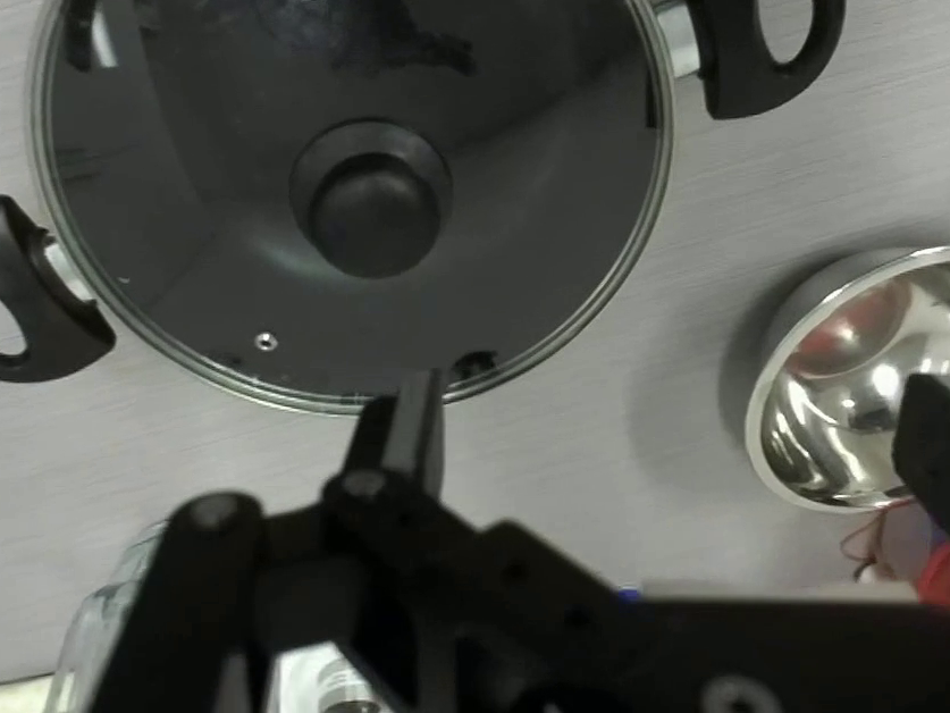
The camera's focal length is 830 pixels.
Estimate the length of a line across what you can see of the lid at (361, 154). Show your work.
Real size: about 25.2 cm
Endpoints: (31, 154), (671, 154)
Apparent size = 671 - 31 = 640 px
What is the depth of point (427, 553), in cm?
9.8
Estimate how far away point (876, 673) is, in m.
0.085
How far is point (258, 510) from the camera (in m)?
0.110
